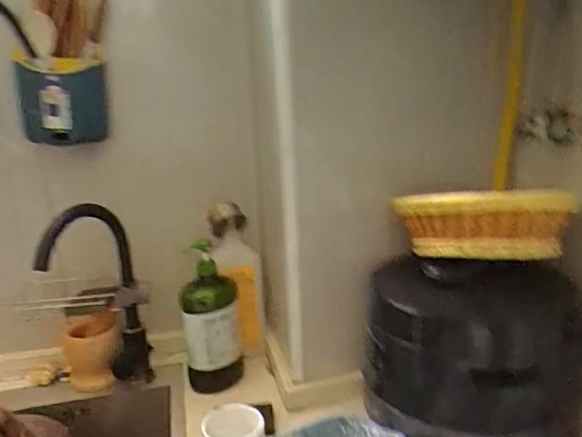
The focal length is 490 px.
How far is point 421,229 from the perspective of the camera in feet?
2.312

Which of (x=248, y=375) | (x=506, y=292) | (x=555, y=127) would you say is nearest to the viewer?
(x=506, y=292)

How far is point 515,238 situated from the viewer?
2.077 ft

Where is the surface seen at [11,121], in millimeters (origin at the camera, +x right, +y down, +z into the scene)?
(-486, -169, 856)

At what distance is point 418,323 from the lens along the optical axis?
2.039 ft

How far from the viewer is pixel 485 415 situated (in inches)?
24.34

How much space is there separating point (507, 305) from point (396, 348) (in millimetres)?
147

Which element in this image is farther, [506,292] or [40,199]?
[40,199]

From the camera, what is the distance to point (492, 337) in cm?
59.3

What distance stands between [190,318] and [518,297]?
0.529 m

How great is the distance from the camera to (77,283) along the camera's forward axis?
3.053 ft

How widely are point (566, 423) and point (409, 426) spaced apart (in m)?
0.190

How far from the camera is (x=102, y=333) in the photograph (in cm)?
89.9

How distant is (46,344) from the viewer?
0.949 metres

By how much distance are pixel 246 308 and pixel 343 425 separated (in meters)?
0.348

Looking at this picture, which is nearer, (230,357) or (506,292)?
(506,292)

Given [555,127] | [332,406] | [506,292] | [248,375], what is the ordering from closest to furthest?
[506,292], [555,127], [332,406], [248,375]

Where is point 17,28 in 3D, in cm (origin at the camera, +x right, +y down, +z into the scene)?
(-42.9, -29.7, 77.2)

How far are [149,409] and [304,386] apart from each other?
30.0cm

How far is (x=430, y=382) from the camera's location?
63.1cm

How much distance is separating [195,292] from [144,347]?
0.505ft

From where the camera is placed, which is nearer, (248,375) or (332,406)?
(332,406)

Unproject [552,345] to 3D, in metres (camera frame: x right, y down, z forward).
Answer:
(0.314, 0.152, 0.590)
